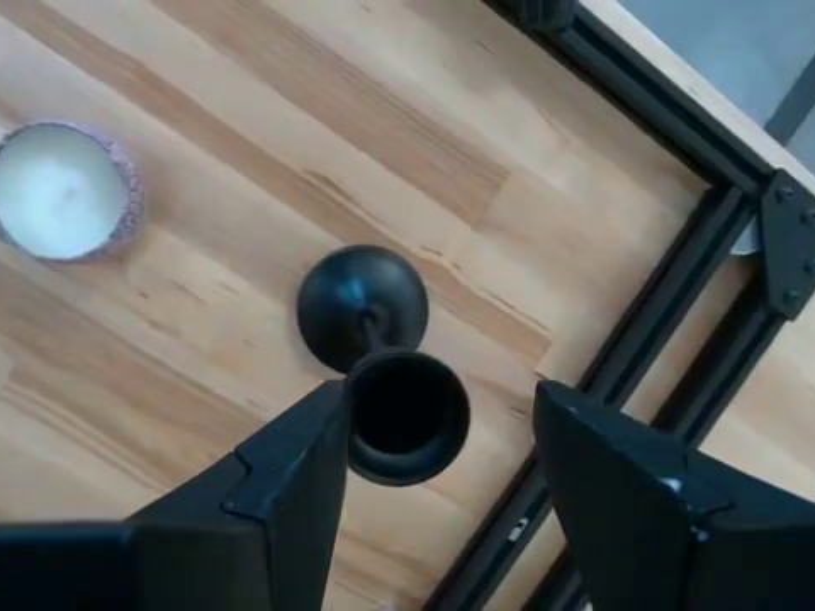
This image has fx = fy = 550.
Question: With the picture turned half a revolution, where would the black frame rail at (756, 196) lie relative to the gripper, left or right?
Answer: left

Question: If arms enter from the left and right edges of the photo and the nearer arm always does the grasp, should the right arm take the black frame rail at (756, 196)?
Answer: yes

